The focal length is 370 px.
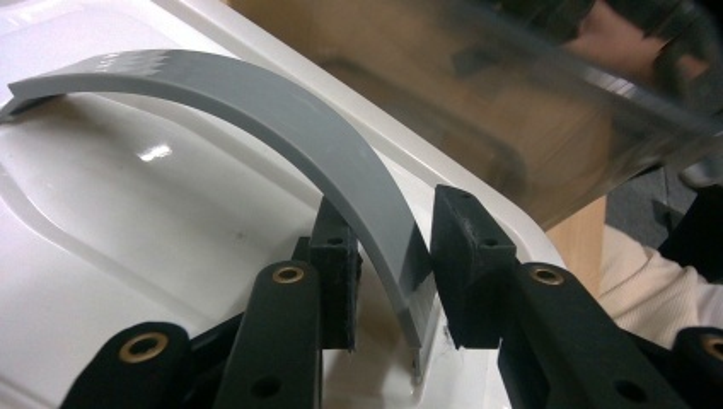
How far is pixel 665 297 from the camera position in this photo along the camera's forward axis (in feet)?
1.14

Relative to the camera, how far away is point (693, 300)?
1.131ft

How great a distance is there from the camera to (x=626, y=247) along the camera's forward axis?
36.8 cm

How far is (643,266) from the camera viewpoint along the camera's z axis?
36.3 cm

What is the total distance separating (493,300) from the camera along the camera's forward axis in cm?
7.7

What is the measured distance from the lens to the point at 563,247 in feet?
0.81

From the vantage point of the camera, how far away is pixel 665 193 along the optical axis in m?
1.14

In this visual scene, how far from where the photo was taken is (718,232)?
0.40m

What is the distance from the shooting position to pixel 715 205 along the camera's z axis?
40.6 centimetres
